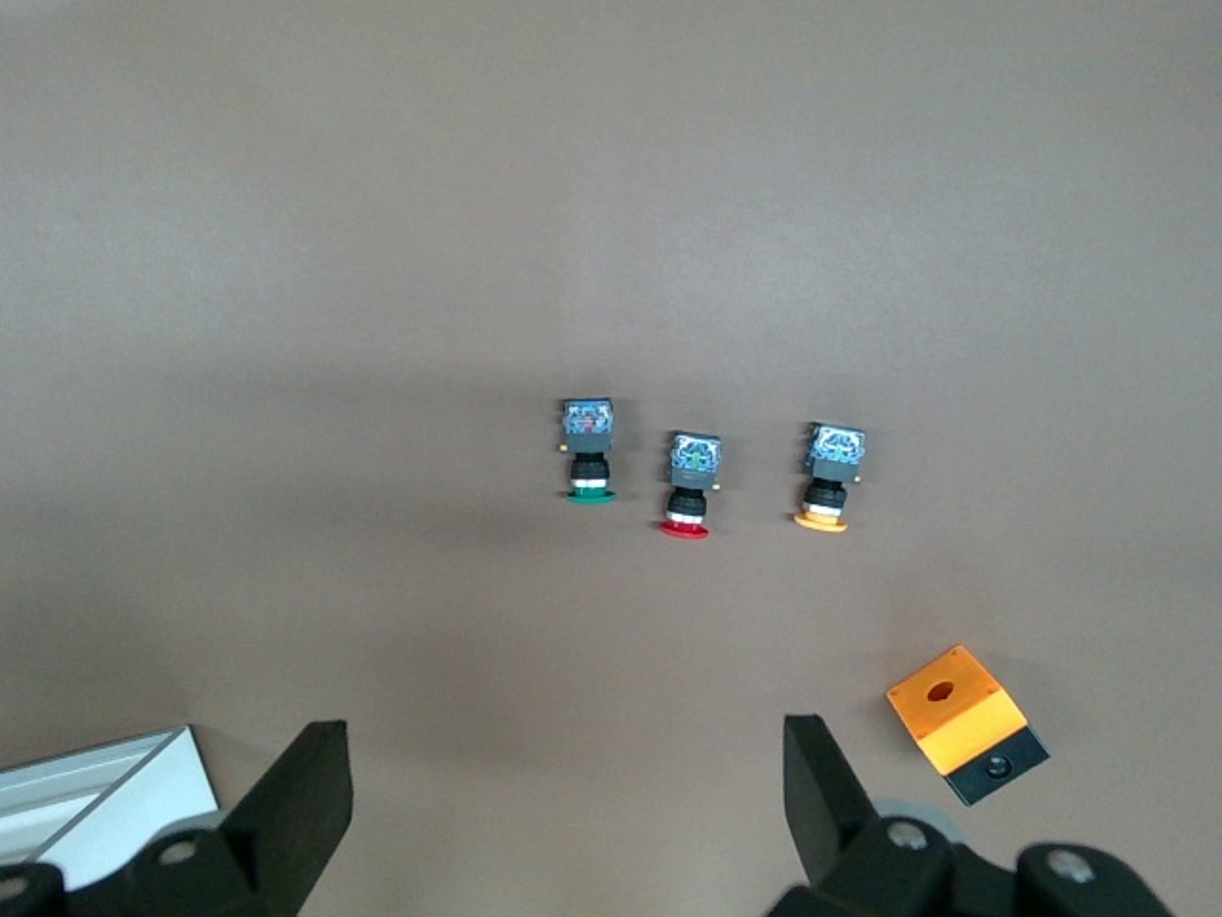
the orange block at [963, 723] how wide
Answer: 7.3 centimetres
Taking depth into account, what's the distance between the green-capped button at [587, 449] and the orange block at [963, 723]?
Answer: 32.8 centimetres
What is the distance between the camera and the orange block at [963, 723]?
Answer: 51.6 centimetres
